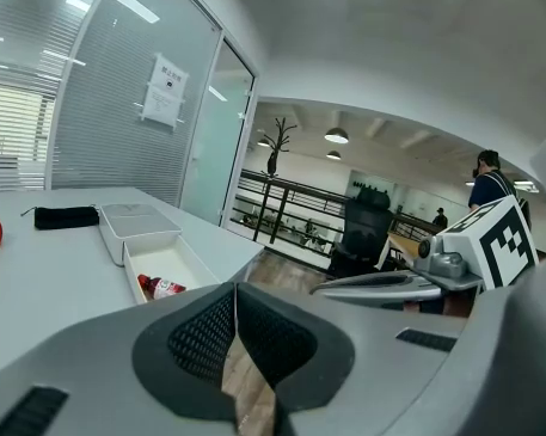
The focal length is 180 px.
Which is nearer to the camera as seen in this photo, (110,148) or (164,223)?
(164,223)

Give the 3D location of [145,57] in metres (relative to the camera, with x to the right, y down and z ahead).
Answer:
(-0.736, -0.986, 0.663)

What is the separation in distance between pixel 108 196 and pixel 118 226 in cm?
55.8

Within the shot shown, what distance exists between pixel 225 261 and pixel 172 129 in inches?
45.34

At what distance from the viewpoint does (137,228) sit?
38.8 cm

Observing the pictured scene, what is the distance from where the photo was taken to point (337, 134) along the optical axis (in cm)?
336.6

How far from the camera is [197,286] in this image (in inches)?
15.39

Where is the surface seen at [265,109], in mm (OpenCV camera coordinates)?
(-86, -2643, 3951)

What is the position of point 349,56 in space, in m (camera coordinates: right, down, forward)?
(1.120, -2.032, 1.811)

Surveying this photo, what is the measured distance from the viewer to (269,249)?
7.772 ft

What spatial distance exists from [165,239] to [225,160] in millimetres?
1803

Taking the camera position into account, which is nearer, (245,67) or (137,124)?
(137,124)

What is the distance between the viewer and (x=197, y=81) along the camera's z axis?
1.145 meters

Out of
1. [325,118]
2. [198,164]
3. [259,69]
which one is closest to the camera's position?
[198,164]

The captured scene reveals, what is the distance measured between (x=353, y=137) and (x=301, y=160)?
1.409 m

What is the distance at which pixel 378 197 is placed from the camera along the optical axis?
1626 millimetres

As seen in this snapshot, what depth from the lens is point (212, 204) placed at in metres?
2.107

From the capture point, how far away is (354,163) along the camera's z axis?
4293 mm

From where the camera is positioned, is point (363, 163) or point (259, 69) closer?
point (259, 69)

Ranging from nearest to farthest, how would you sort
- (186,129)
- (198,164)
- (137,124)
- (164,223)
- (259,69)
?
(164,223) → (137,124) → (186,129) → (198,164) → (259,69)

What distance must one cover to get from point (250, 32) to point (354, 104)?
4.926 feet

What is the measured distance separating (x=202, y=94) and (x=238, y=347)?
6.303 ft

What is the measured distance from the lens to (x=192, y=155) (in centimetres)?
141.5
